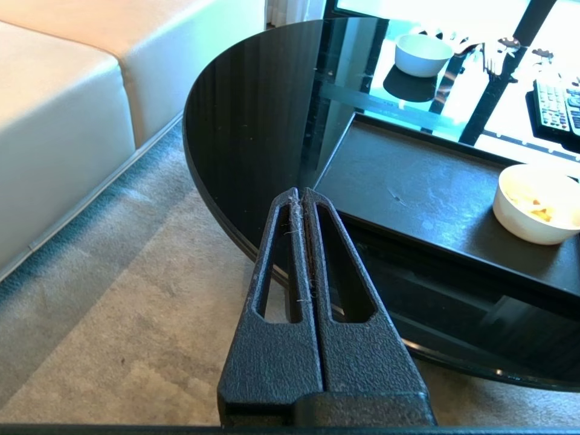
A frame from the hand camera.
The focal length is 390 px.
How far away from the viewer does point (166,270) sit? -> Point (166,270) sits about 95.6 centimeters away.
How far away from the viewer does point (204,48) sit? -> Point (204,48) sits about 119.0 centimeters away.
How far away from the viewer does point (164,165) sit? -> Point (164,165) sits about 122.0 centimeters away.
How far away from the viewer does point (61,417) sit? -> Point (61,417) sits about 70.5 centimeters away.
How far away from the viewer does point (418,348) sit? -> Point (418,348) sits about 40.5 centimeters away.
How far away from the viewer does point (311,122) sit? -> Point (311,122) sits about 67.4 centimeters away.
